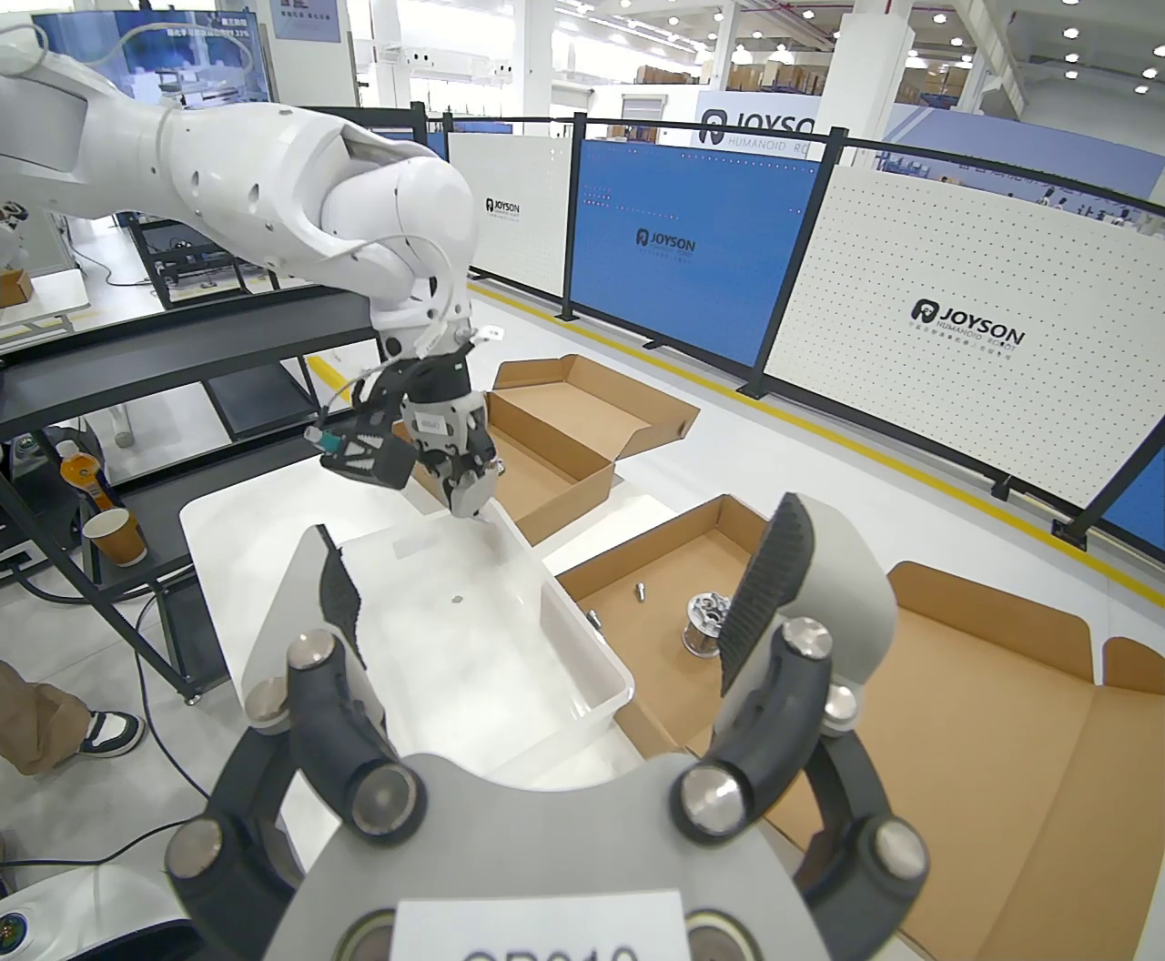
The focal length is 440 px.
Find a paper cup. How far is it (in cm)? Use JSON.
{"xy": [118, 535], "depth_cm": 72.5}
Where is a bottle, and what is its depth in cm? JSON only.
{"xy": [86, 476], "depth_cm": 72.9}
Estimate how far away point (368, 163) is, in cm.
31.5
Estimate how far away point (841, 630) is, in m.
0.078
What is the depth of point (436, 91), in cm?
363.9
